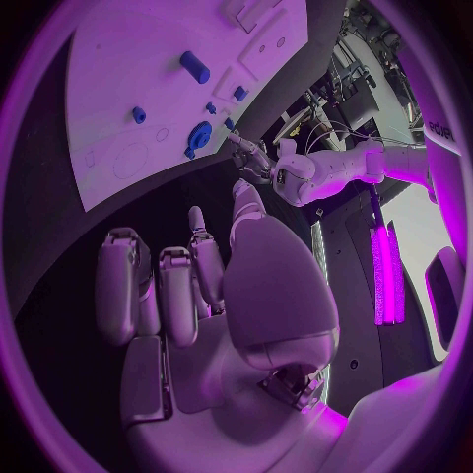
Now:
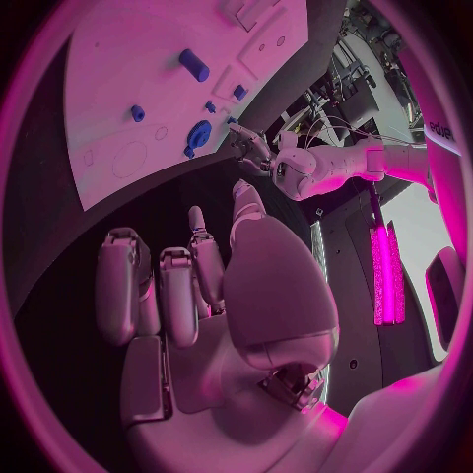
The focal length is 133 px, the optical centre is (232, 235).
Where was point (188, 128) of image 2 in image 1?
[189, 129]
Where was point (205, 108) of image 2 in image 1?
[206, 110]
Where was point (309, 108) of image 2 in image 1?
[309, 109]
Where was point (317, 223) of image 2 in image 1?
[318, 223]
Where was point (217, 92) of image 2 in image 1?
[217, 93]
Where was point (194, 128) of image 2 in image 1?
[195, 129]
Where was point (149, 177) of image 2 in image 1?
[150, 178]
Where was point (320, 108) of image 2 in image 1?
[320, 109]
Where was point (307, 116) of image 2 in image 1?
[307, 117]
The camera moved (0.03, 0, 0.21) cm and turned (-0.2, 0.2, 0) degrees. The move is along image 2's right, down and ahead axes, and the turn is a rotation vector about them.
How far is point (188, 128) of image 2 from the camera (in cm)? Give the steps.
Match in image 1: (189, 129)
Lens distortion: too large to triangulate
Depth ≈ 22.0 cm
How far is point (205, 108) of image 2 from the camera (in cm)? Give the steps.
Match in image 1: (206, 110)
Lens distortion: too large to triangulate
Depth ≈ 20.6 cm
